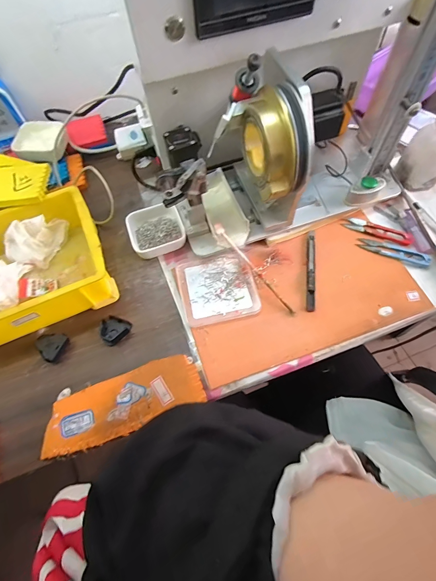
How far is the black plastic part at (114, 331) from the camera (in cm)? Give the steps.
Edge pixels: (99, 329), (131, 329)
Actual size across the line of sight ≈ 4.4 cm
Size in the image = 131 - 99 = 32 px
Focal length ≈ 300 px
Depth = focal length · actual size / size in the image = 300 · 4.4 / 32 = 41.2 cm
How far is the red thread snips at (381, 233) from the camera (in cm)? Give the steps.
Edge pixels: (343, 221), (412, 242)
Actual size across the line of sight ≈ 11.0 cm
Size in the image = √((412 - 343)² + (242 - 221)²) = 72 px
Depth = focal length · actual size / size in the image = 300 · 11.0 / 72 = 45.8 cm
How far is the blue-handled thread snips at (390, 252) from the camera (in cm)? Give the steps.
Edge pixels: (358, 242), (431, 263)
Actual size across the line of sight ≈ 11.3 cm
Size in the image = √((431 - 358)² + (263 - 242)²) = 76 px
Depth = focal length · actual size / size in the image = 300 · 11.3 / 76 = 44.6 cm
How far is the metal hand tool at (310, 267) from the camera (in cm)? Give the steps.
Edge pixels: (311, 231), (310, 312)
Actual size across the line of sight ≈ 11.8 cm
Size in the image = √((311 - 310)² + (312 - 231)²) = 81 px
Depth = focal length · actual size / size in the image = 300 · 11.8 / 81 = 43.7 cm
